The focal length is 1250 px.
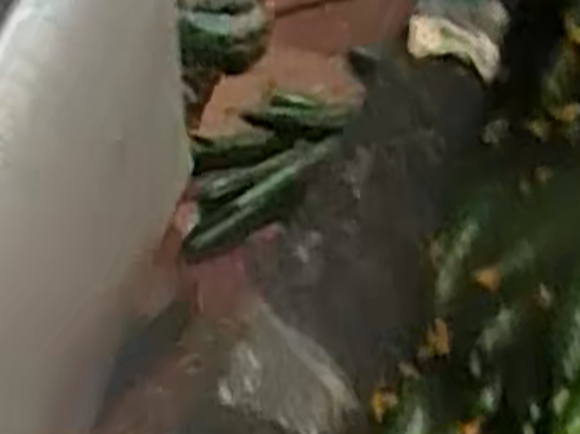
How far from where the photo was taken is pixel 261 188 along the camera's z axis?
1.075 m

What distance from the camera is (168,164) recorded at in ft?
3.389

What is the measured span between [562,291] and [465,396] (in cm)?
7.4

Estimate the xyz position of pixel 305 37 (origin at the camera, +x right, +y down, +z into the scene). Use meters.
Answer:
(0.017, -0.195, 1.352)

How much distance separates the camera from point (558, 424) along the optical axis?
60.3cm

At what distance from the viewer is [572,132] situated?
0.746m

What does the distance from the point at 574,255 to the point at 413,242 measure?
81 millimetres

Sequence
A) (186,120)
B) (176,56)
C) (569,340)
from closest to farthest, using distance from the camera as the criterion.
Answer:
(569,340) < (176,56) < (186,120)

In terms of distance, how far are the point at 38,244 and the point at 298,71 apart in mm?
304

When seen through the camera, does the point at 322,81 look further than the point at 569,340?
Yes

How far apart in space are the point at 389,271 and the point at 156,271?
44.1 centimetres

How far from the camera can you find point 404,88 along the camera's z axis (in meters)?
0.508

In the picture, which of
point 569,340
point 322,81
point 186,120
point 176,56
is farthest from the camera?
point 322,81

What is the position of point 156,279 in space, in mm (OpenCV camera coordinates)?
(-114, 53, 1065)

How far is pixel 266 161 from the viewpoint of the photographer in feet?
3.587

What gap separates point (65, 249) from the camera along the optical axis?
1.103 m

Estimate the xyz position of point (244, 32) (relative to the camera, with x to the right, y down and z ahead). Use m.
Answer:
(-0.035, -0.140, 0.945)

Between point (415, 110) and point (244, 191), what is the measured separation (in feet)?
1.831

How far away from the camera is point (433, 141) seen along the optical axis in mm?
554

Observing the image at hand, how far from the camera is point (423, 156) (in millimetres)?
567

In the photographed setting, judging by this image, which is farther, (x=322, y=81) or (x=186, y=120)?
(x=322, y=81)

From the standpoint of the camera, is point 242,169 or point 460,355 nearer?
point 460,355

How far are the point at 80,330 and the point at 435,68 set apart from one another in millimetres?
638
